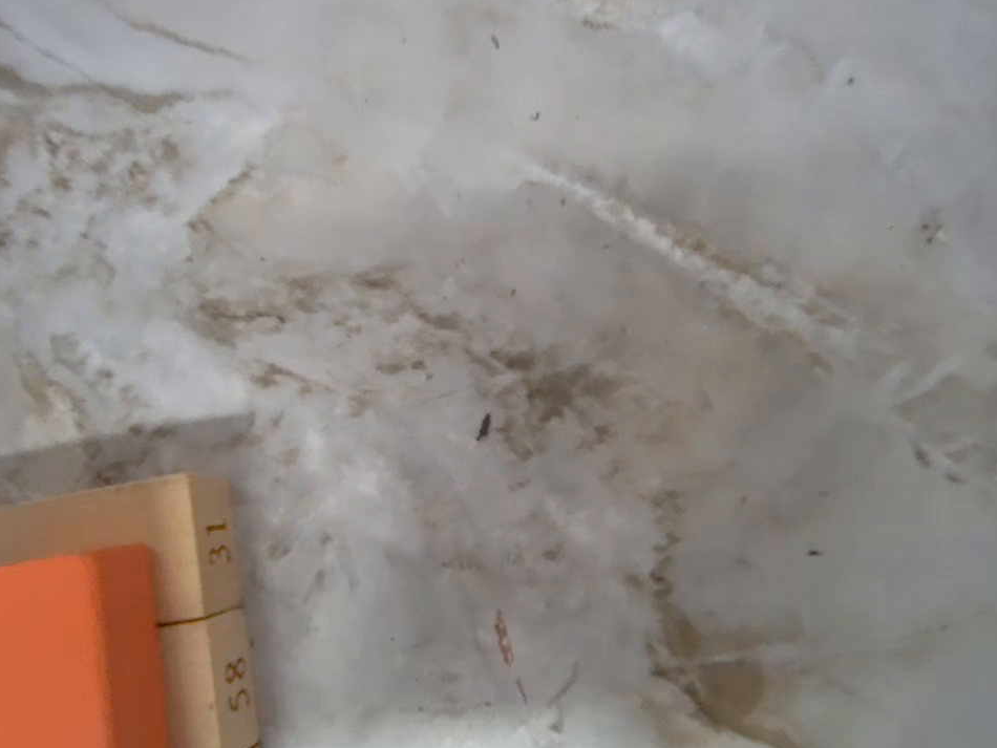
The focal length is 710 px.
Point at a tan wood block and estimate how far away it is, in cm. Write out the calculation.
Pixel: (208, 652)
Edge pixels: (168, 697), (255, 686)
Size in pixels = sqrt((255 - 168)^2 + (697 - 686)^2) = 88 px
True size: about 1.5 cm
Depth = focal length * true size / size in pixels = 710 * 1.5 / 88 = 12.1 cm
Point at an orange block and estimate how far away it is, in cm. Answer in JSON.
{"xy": [54, 696], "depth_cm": 11.1}
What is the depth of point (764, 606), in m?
0.130
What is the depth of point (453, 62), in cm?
14.2
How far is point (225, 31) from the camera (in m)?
0.148
